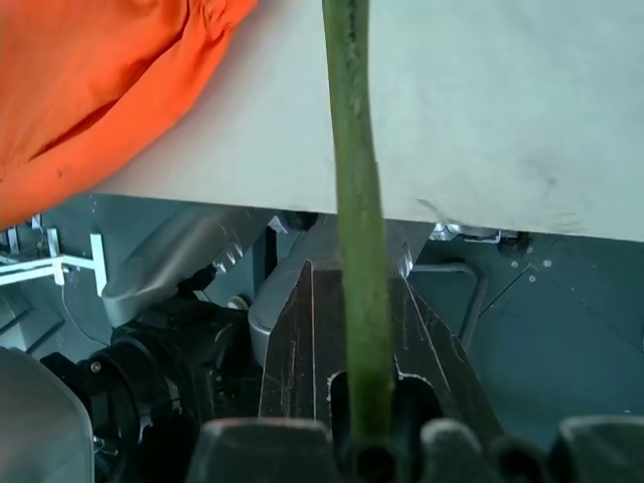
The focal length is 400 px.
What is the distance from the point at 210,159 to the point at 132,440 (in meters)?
0.207

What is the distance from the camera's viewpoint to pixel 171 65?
16.7 cm

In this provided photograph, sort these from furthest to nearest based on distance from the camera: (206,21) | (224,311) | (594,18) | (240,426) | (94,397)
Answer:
(224,311), (94,397), (206,21), (594,18), (240,426)

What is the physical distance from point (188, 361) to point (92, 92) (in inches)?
7.78

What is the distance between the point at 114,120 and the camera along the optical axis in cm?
18.1

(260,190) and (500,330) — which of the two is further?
(500,330)

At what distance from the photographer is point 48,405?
20.4 centimetres

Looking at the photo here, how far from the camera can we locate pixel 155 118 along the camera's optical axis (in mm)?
178

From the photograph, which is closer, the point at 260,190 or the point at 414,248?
the point at 260,190

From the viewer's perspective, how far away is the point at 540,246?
78.2cm

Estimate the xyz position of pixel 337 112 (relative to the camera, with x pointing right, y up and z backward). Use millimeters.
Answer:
(3, 21, -64)

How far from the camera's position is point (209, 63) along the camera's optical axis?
16.8cm

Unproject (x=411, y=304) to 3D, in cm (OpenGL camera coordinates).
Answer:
(1.7, -1.1, -6.9)

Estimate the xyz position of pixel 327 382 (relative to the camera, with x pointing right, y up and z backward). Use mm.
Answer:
(2, -21, -58)

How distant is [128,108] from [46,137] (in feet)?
0.192

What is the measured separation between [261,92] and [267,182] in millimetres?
39

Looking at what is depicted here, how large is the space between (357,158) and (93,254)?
161.5 centimetres

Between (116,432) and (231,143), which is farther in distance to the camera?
(116,432)

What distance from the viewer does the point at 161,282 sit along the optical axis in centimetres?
41.8

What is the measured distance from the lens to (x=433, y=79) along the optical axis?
13.1cm

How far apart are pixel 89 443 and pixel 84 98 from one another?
0.607 ft

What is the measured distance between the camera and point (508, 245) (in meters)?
0.800

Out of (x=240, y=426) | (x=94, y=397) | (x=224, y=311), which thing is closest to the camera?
(x=240, y=426)
